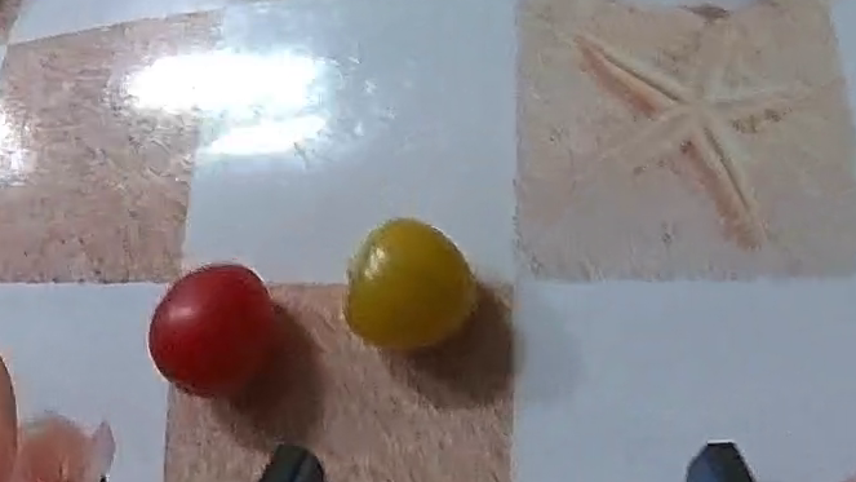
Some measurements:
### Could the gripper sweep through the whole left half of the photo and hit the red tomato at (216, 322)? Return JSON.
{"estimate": "yes"}

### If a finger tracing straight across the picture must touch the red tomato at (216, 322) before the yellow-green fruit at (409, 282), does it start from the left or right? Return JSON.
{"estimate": "left"}

